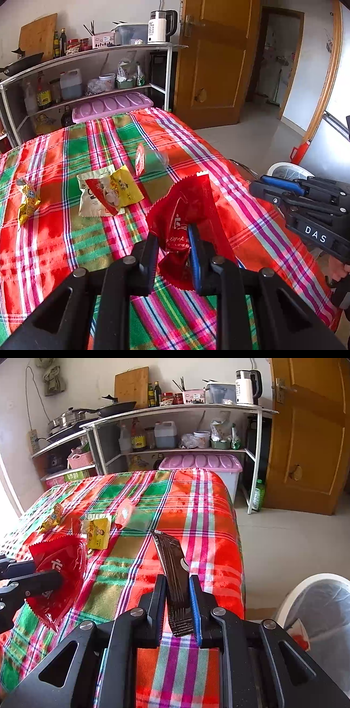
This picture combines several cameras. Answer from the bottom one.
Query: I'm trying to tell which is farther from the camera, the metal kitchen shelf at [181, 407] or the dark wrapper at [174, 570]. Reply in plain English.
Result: The metal kitchen shelf, by depth.
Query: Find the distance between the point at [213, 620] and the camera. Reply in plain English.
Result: Approximately 73 millimetres.
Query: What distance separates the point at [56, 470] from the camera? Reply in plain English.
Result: Close to 1086 millimetres.
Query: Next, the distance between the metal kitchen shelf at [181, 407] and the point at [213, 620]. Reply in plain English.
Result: The distance is about 959 millimetres.
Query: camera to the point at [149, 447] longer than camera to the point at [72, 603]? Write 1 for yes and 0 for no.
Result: 1
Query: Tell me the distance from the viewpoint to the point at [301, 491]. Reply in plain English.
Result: It's 952 millimetres away.
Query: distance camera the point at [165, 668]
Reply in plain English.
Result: Its depth is about 103 millimetres.
